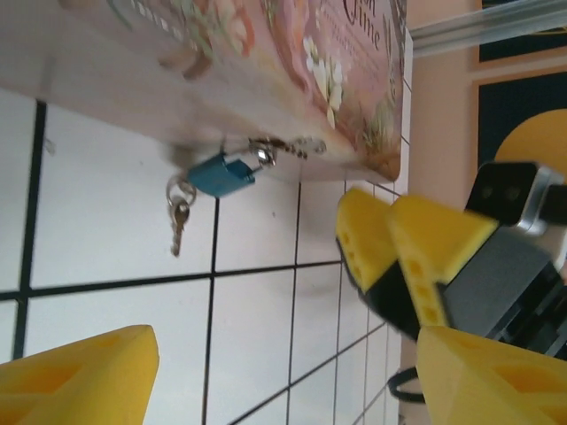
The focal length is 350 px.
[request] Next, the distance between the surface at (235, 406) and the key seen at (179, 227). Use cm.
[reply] 13.0 centimeters
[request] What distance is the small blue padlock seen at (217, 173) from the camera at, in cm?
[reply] 16.8 centimeters
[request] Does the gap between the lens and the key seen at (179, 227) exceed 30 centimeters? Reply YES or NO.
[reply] NO
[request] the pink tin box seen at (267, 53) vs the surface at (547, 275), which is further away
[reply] the surface at (547, 275)
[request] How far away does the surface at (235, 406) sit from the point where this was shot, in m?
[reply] 0.231 meters
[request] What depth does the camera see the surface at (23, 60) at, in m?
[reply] 0.101 meters
